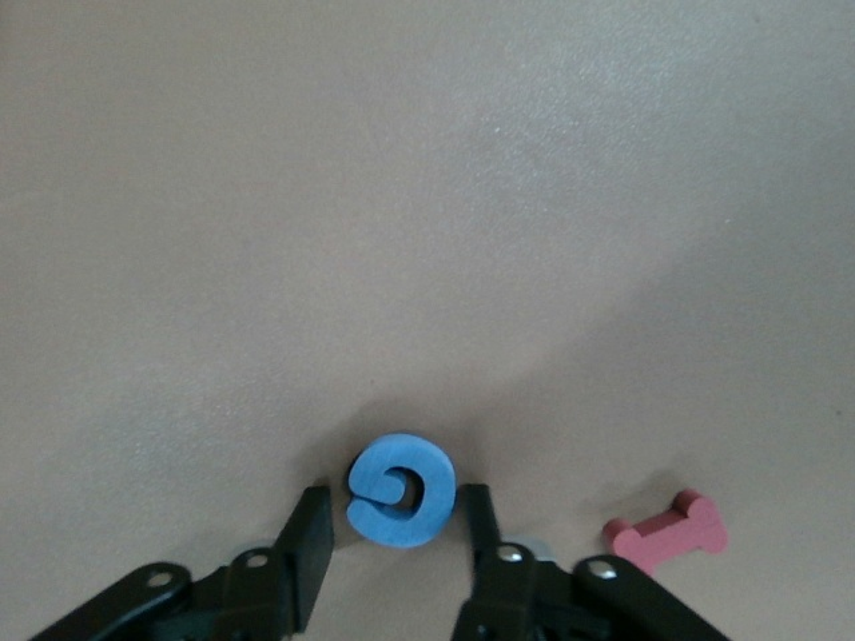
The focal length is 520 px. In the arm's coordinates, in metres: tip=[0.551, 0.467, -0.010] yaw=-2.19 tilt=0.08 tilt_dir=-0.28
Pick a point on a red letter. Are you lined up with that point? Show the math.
Red letter: at (668, 528)
Going straight down, the gripper lands at: (396, 510)
Gap right in the image ≈ 0.080 m
Gap up in the image ≈ -0.001 m
Image right, in the arm's axes = (cos(yaw), sin(yaw)) = (cos(-2.19), sin(-2.19)) = (-0.580, -0.814)
Image up, in the arm's axes = (-sin(yaw), cos(yaw)) = (0.814, -0.580)
Move = gap right × image right + gap up × image up = 0.080 × (-0.580, -0.814) + (-0.001) × (0.814, -0.580) = (-0.047, -0.065) m
Goal = tip + move = (0.551, 0.467) + (-0.047, -0.065) = (0.504, 0.402) m
Length of the move = √((-0.047)² + (-0.065)²) = 0.080 m
Lined up (within 0.02 m)? 0.080 ≥ 0.02, so no
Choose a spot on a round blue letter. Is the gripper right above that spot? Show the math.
Round blue letter: at (402, 490)
Going straight down, the gripper lands at: (396, 510)
Gap right in the image ≈ 0.003 m
Gap up in the image ≈ 0.012 m
Image right, in the arm's axes = (cos(yaw), sin(yaw)) = (cos(-2.19), sin(-2.19)) = (-0.580, -0.814)
Image up, in the arm's axes = (-sin(yaw), cos(yaw)) = (0.814, -0.580)
Move = gap right × image right + gap up × image up = 0.003 × (-0.580, -0.814) + 0.012 × (0.814, -0.580) = (0.008, -0.009) m
Goal = tip + move = (0.551, 0.467) + (0.008, -0.009) = (0.559, 0.458) m
Length of the move = √(0.008² + (-0.009)²) = 0.012 m
Lined up (within 0.02 m)? 0.012 < 0.02, so yes
